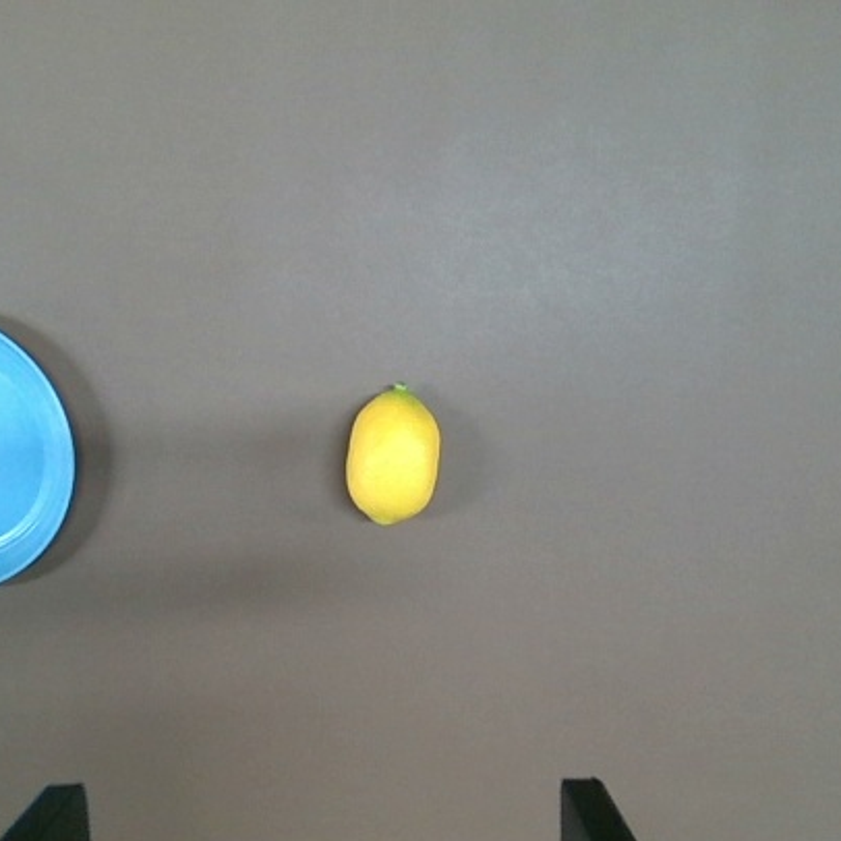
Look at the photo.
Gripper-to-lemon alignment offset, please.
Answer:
right 24 mm / up 61 mm
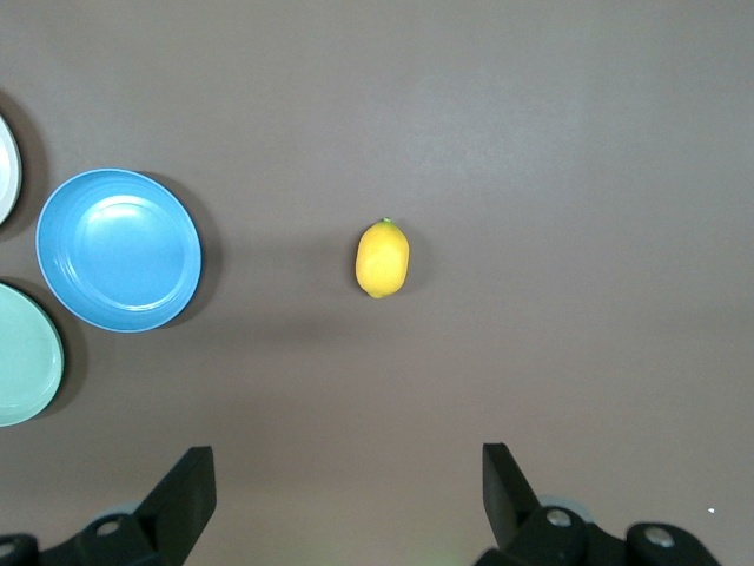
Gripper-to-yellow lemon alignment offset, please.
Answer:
right 18 mm / up 61 mm
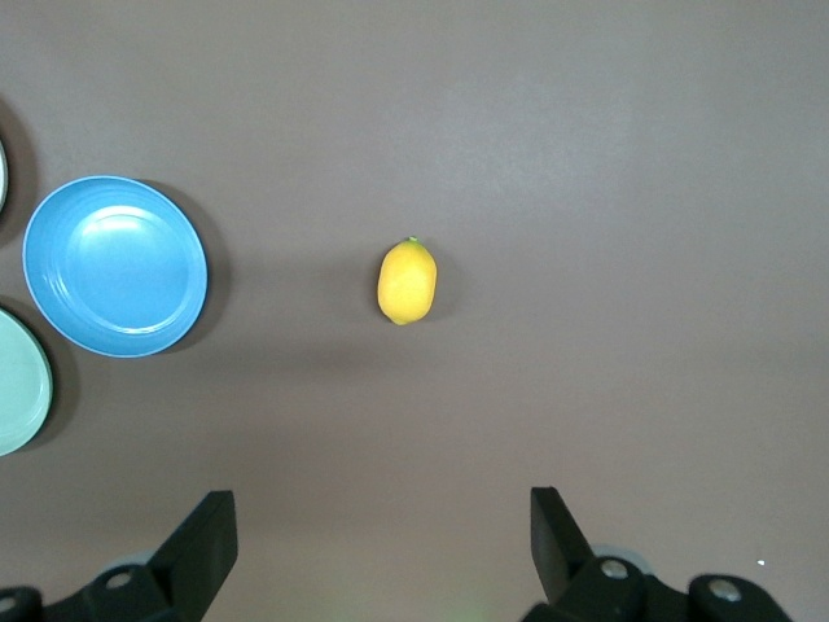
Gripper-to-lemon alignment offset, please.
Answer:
right 4 mm / up 51 mm
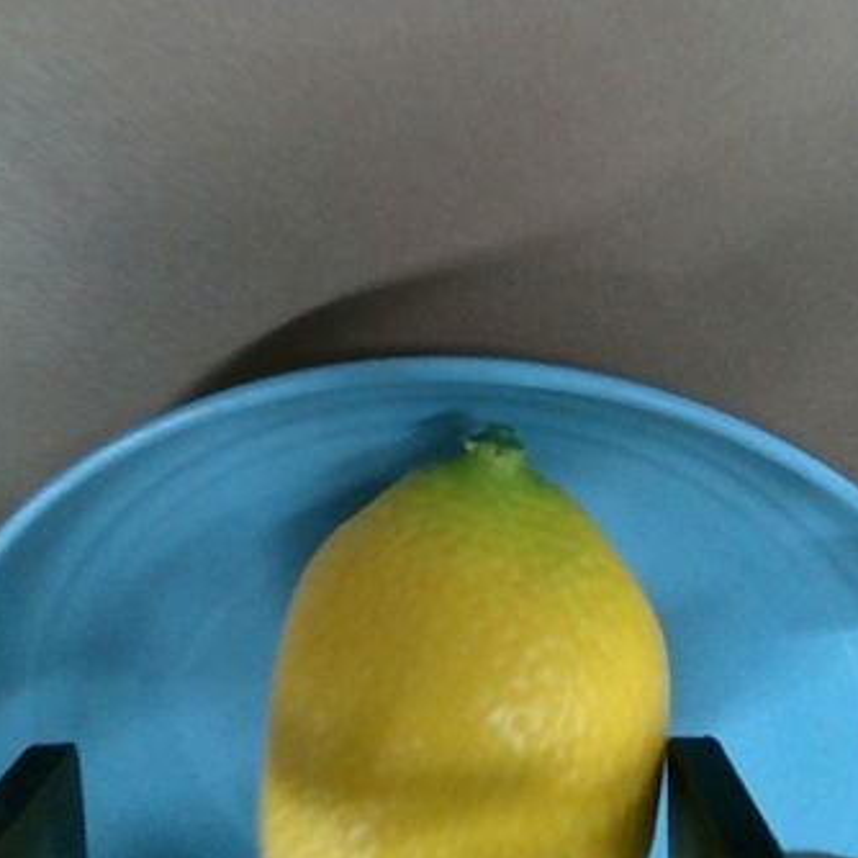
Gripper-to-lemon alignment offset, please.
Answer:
right 14 mm / up 25 mm
